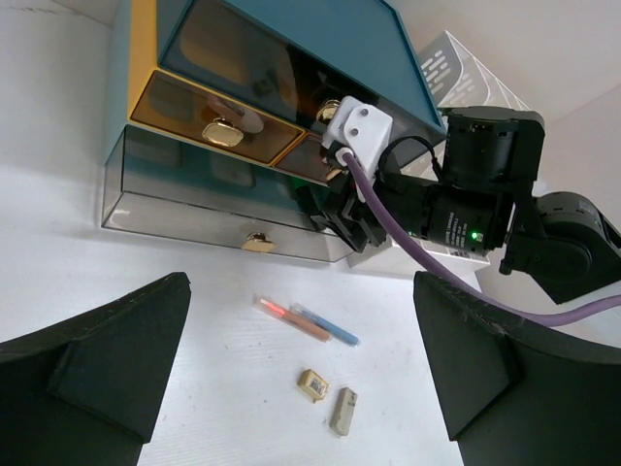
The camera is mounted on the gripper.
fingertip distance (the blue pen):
0.394m
